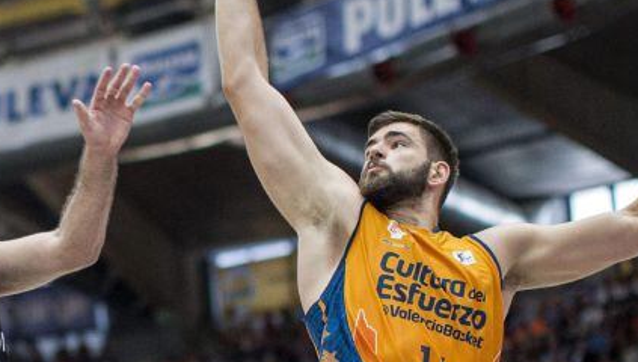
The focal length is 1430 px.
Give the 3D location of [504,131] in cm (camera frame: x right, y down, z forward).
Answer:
(330, -87, 2560)

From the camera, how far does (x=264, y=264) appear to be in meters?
30.9

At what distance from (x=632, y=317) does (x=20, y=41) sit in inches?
453

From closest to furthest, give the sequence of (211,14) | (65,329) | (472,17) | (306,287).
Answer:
(306,287) < (472,17) < (211,14) < (65,329)

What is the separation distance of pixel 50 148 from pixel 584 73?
8.37 m

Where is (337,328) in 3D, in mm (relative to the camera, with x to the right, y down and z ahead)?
(51, 415, 4061)

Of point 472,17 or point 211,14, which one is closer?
point 472,17

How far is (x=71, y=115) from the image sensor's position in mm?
20295

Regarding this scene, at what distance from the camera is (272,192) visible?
4284 mm

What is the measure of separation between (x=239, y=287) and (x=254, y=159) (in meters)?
26.9

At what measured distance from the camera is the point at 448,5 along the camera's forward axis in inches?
673

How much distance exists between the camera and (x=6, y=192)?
27.3 meters

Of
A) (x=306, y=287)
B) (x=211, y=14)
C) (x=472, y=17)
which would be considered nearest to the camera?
(x=306, y=287)

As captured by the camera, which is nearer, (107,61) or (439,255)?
(439,255)

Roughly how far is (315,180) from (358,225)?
182 millimetres

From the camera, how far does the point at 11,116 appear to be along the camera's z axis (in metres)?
20.7

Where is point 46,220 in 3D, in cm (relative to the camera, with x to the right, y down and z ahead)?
(-537, 79, 2801)

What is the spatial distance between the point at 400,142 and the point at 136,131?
16713mm

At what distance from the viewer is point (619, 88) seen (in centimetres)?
2273

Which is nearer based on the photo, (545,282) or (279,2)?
(545,282)

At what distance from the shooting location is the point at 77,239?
16.2 feet

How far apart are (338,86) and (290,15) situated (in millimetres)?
1189

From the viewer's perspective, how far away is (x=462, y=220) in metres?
27.9
